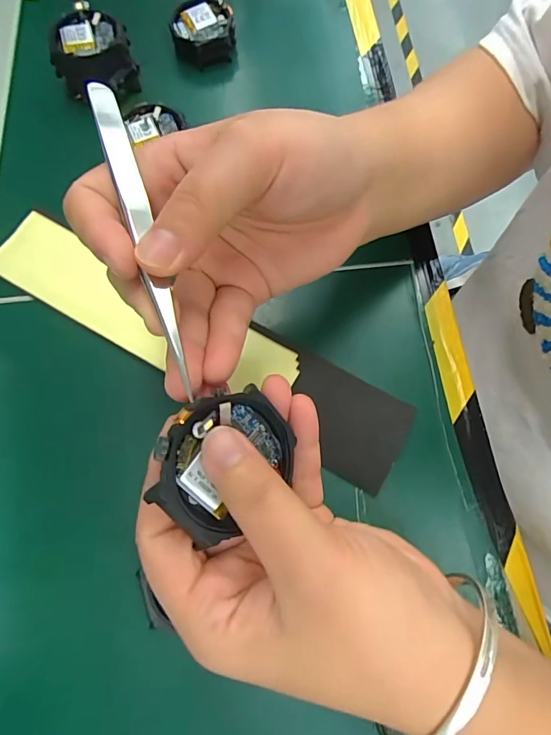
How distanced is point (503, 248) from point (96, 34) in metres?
0.330

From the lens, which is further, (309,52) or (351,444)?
(309,52)

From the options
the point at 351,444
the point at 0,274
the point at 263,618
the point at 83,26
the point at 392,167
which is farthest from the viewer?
the point at 83,26

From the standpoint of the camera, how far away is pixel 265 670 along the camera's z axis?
0.129m

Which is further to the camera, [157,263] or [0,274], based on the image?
[0,274]

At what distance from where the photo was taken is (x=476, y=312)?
31.8 cm

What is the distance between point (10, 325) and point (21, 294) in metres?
0.023

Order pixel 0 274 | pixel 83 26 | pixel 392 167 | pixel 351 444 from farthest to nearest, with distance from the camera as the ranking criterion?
pixel 83 26 → pixel 0 274 → pixel 351 444 → pixel 392 167

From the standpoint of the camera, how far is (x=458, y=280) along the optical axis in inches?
17.07

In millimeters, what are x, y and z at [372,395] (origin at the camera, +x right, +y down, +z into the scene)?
(56, 16, 246)

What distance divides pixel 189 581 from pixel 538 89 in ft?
1.017

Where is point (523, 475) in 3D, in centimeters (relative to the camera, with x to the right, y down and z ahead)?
(15.1, 6.5, 25.6)

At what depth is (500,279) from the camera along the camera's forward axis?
29.3 cm

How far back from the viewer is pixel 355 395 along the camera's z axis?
0.806 feet

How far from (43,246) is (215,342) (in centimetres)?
19.4

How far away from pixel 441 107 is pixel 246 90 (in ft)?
0.668

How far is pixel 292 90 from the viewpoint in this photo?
0.367 metres

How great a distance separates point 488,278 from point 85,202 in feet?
0.891

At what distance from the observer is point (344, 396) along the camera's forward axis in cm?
24.5

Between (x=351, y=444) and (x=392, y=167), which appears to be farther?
(x=351, y=444)

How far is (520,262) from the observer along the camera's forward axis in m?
0.273

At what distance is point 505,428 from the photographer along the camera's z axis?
275mm

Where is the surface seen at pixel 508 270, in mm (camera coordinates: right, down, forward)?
(158, -65, 285)
